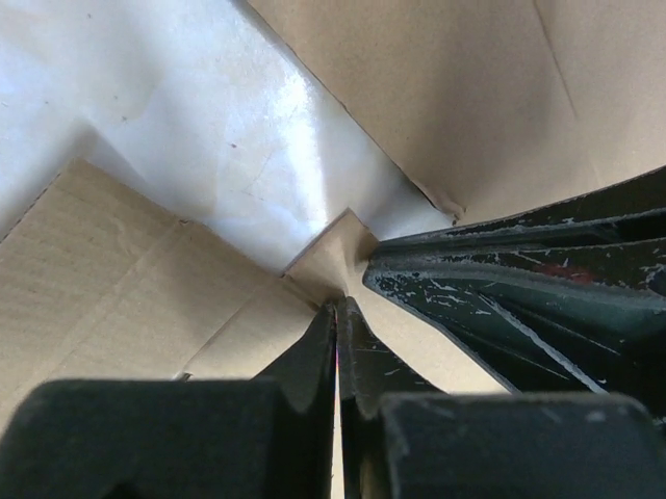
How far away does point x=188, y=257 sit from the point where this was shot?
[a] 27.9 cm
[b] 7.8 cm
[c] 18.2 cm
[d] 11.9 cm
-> d
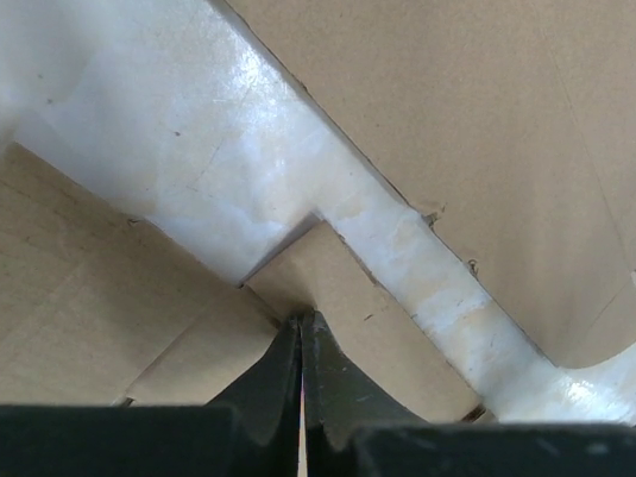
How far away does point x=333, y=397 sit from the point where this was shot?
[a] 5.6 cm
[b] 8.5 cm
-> b
